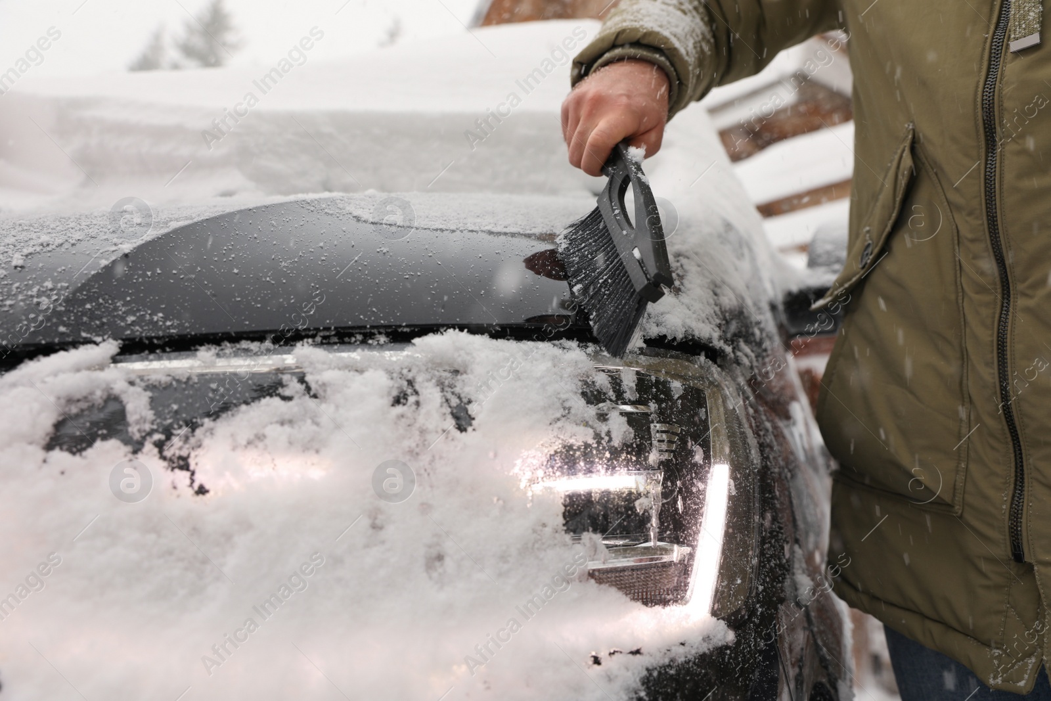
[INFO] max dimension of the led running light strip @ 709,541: 10.9 centimetres
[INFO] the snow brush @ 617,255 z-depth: 55.3 centimetres
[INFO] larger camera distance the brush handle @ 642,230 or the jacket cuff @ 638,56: the jacket cuff
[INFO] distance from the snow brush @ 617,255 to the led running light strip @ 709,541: 22.3 centimetres
